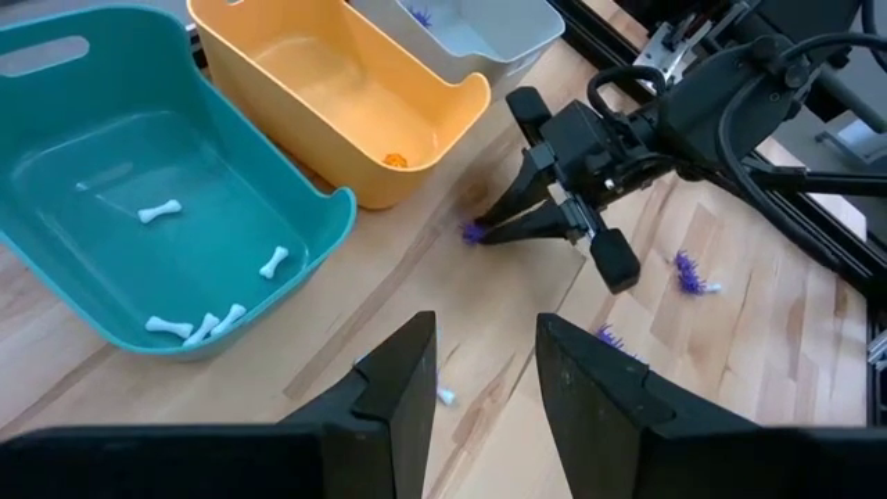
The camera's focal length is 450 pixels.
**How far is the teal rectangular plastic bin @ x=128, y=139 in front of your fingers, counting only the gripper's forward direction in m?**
0.223 m

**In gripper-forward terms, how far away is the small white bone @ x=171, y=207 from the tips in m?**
0.195 m

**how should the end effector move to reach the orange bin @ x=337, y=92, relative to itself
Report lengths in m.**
left: 0.110 m, then up: 0.054 m, then forward: 0.329 m

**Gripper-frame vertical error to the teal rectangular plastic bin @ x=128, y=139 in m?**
up: 0.024 m

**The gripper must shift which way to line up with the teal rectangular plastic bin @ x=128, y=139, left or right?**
left

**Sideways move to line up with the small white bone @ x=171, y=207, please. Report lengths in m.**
left: 0.197 m

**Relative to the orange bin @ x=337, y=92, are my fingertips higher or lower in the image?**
lower

